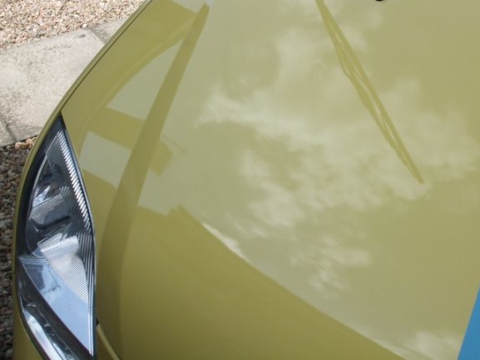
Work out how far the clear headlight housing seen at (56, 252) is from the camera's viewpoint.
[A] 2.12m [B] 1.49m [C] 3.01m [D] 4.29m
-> [A]
